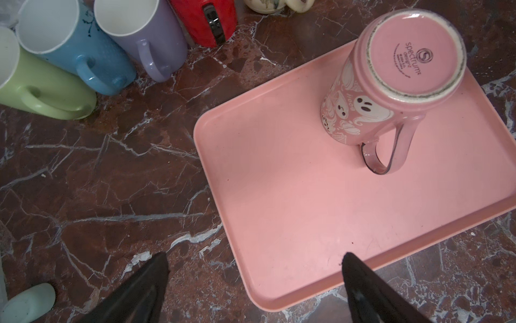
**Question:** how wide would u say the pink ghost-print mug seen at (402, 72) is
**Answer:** 76 mm

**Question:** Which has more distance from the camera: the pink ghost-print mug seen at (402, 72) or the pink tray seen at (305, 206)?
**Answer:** The pink tray

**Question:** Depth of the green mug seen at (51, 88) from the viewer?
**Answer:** 231 mm

